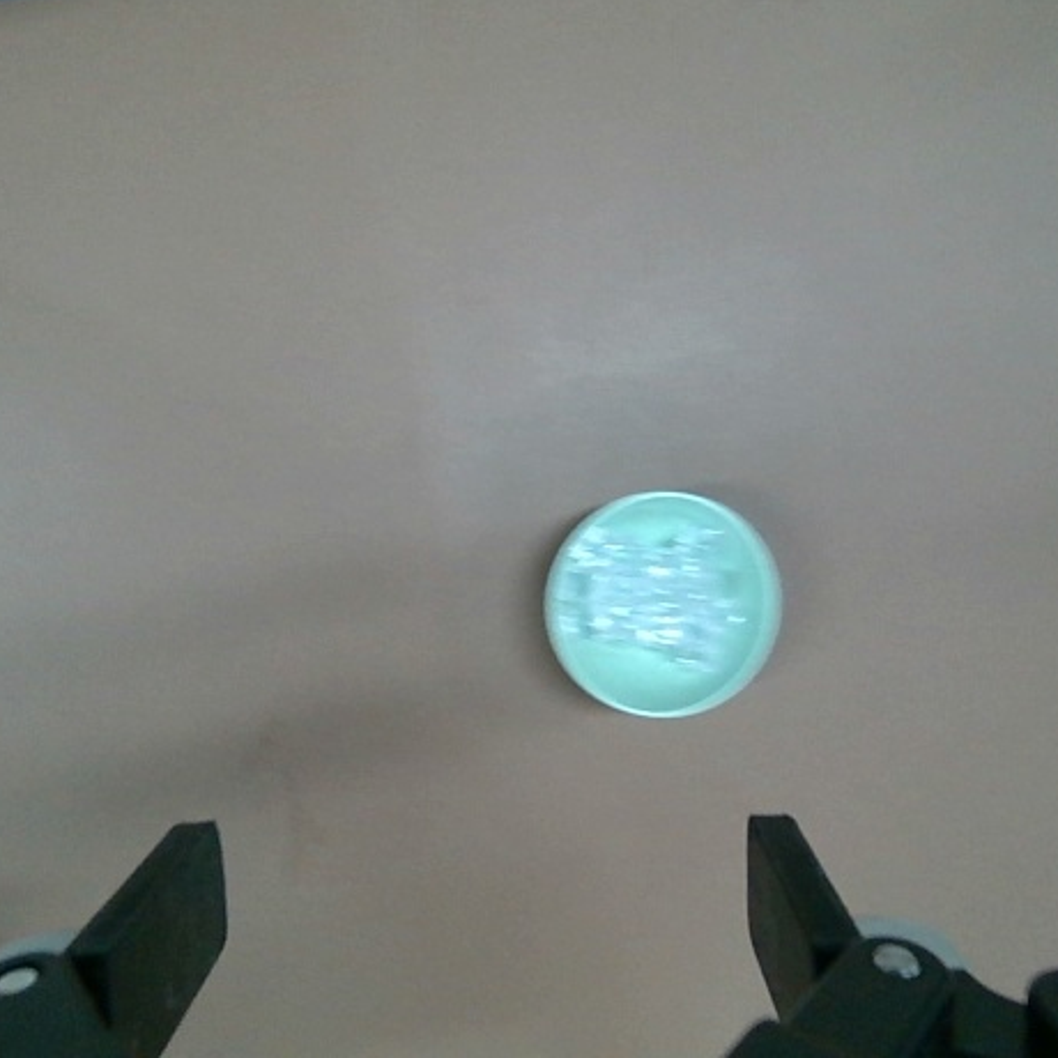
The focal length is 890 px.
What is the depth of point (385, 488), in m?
0.560
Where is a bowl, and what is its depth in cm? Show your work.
Position in the image: (599, 675)
Edges: (543, 604), (780, 604)
Span in pixels = 780 − 543 = 237 px
Physical span ≈ 14.2 cm
Depth = focal length × physical span ÷ span in pixels = 890 × 14.2 ÷ 237 = 53.3 cm
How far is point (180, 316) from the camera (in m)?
0.545
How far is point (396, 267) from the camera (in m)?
0.553
